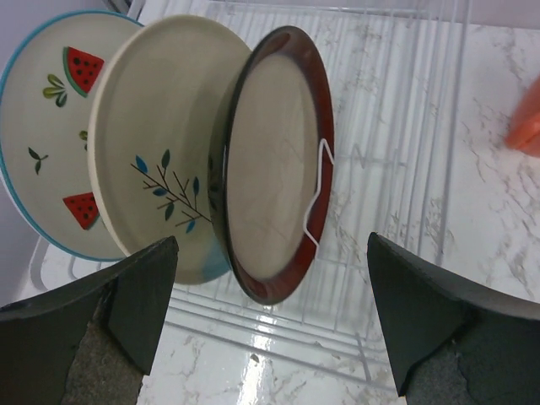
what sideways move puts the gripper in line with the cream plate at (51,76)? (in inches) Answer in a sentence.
To be in line with the cream plate at (51,76), the fingertips should slide 6.1 in left.
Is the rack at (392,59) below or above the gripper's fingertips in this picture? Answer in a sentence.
In the picture, the rack at (392,59) is above the gripper's fingertips.
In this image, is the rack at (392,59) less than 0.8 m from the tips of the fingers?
Yes.
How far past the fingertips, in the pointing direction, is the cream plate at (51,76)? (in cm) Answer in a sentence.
The axial distance from the jaws to the cream plate at (51,76) is 13.6 cm.
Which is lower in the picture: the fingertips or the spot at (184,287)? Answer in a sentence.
In the picture, the spot at (184,287) appears lower than the fingertips.
